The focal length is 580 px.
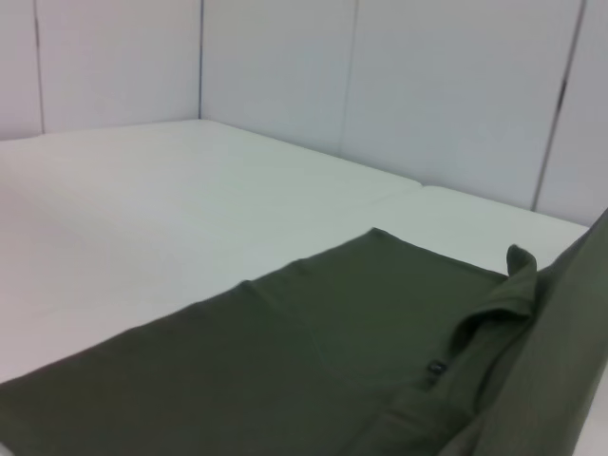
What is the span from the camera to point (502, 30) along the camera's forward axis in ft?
2.88

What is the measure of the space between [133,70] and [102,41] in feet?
0.29

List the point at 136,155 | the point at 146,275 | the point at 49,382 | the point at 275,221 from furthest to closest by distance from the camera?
1. the point at 136,155
2. the point at 275,221
3. the point at 146,275
4. the point at 49,382

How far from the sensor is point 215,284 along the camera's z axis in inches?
22.64

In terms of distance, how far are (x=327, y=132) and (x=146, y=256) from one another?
598 millimetres

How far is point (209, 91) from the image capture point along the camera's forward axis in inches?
51.57

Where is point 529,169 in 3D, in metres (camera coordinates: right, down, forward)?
(0.359, -0.095, 0.902)

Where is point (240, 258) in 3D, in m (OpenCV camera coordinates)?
(-0.062, 0.031, 0.638)

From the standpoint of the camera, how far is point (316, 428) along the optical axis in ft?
1.28

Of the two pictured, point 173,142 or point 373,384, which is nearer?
point 373,384

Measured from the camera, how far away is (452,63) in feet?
3.09

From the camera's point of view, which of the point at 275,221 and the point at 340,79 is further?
the point at 340,79

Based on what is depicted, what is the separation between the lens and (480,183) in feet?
3.14

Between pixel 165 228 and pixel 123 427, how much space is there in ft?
1.17

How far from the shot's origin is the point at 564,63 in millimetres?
836

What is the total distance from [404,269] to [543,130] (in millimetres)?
395

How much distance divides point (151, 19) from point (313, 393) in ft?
3.00

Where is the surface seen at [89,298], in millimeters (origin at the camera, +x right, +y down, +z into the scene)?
(-187, 61, 526)

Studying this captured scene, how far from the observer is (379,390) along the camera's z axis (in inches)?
17.11

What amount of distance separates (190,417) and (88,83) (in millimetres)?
829

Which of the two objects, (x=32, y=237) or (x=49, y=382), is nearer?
(x=49, y=382)

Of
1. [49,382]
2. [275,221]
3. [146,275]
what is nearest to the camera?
[49,382]

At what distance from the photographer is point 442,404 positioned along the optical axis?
16.72 inches
